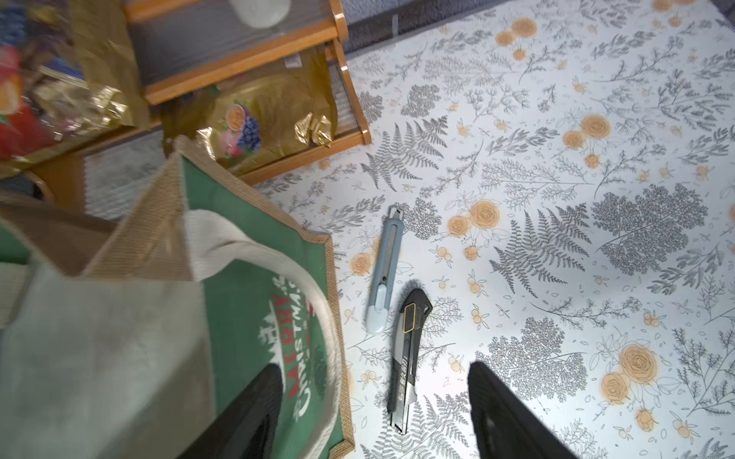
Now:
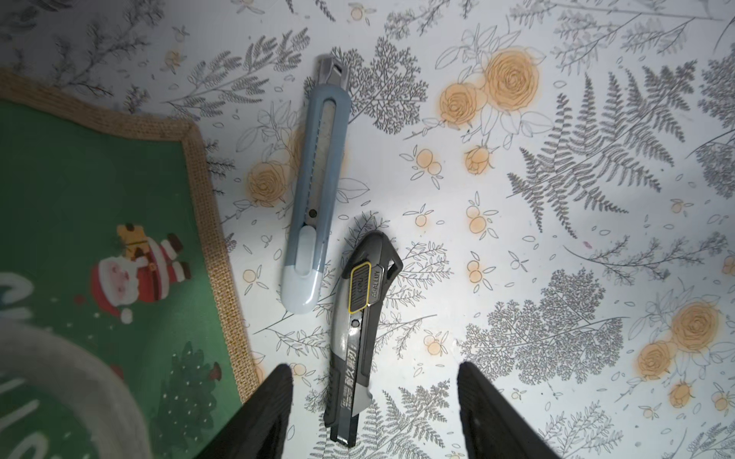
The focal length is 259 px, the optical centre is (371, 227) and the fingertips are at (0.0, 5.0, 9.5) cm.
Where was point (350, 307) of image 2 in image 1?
[404, 329]
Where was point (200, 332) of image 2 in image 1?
[323, 343]
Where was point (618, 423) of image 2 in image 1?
[600, 440]
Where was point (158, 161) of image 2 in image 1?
[315, 252]
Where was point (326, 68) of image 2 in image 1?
[393, 211]
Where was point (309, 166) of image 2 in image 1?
[383, 255]
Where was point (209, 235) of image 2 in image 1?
[331, 289]
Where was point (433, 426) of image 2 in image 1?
[459, 427]
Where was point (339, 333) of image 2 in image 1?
[398, 347]
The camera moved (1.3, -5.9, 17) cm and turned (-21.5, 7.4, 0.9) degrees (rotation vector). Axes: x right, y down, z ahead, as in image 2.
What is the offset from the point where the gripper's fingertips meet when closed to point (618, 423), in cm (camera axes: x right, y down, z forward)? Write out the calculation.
Match in image 1: (600, 440)
Lens distortion: small
Without the rotation = (600, 440) rotated by (21.5, -7.4, -0.9) degrees = (515, 298)
Disparity in y = 298 - 423 = -125 px
Pixels from centre = 298 - 227 = 71 px
Depth = (focal length × move down - pixels from centre × move ahead) / disparity = (259 × (-5.9) - 71 × 17) / (-125) = (-1528.1 - 1207) / (-125) = -2735.1 / (-125) = 21.9 cm
Right of the camera ≈ 21.0 cm
Down from the camera ≈ 15.6 cm
From the fingertips = (right, down, depth) - fingertips = (21.0, 15.6, 21.9) - (0.0, 5.0, 9.5) = (21.0, 10.6, 12.4) cm
Between the fingers? no
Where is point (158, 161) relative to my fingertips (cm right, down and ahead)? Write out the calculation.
Match in image 1: (315, 252)
Lens distortion: small
Without the rotation = (315, 252) rotated by (21.5, -7.4, -0.9) degrees = (275, 153)
Disparity in x = 275 - 158 = 117 px
Pixels from centre = 275 - 371 = -96 px
Depth = (focal length × move right - pixels from centre × move ahead) / disparity = (259 × 1.3 - (-96) × 17) / 117 = (336.7 - (-1632)) / 117 = 1968.7 / 117 = 16.8 cm
Right of the camera ≈ -13.9 cm
Down from the camera ≈ -4.1 cm
From the fingertips = (right, down, depth) - fingertips = (-13.9, -4.1, 16.8) - (0.0, 5.0, 9.5) = (-13.9, -9.1, 7.3) cm
Between the fingers? no
